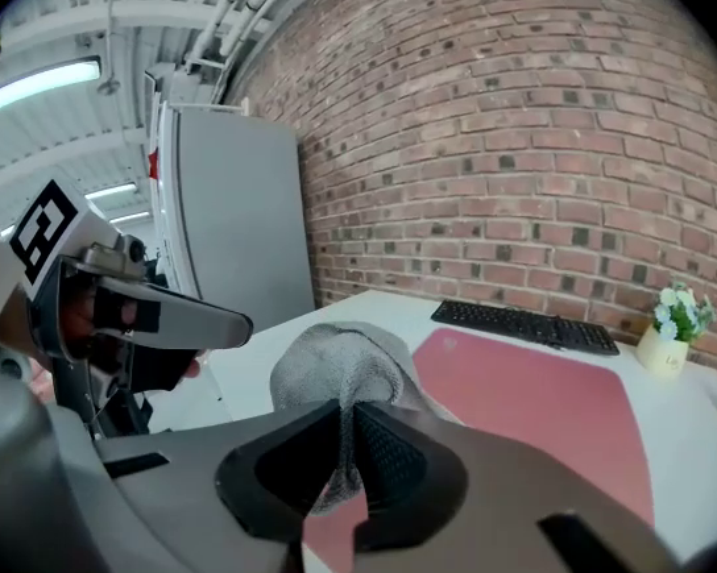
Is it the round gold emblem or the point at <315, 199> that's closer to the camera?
I can't answer that: there isn't a round gold emblem in the photo.

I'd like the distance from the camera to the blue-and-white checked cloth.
This image doesn't seem to have a blue-and-white checked cloth in it.

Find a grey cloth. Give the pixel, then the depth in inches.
<339, 352>, 4.5 in

